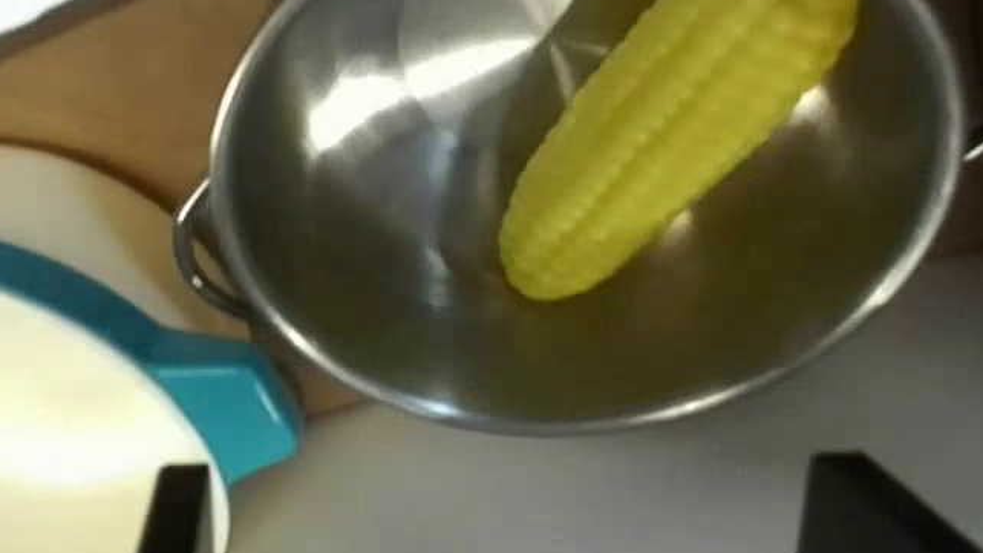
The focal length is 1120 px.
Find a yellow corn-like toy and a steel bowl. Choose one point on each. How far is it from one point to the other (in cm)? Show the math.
Yellow corn-like toy: pixel (729, 48), depth ≈ 19.9 cm
Steel bowl: pixel (423, 55), depth ≈ 23.2 cm
Difference in the image plane ≈ 5.2 cm
Depth difference = 23.2 − 19.9 = 3.3 cm
Total distance = √(difference in the image plane² + depth difference²) = √(5.2² + 3.3²) = 6.2 cm
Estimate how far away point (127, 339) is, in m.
0.227
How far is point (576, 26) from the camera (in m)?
0.226
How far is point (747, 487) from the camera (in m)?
0.223
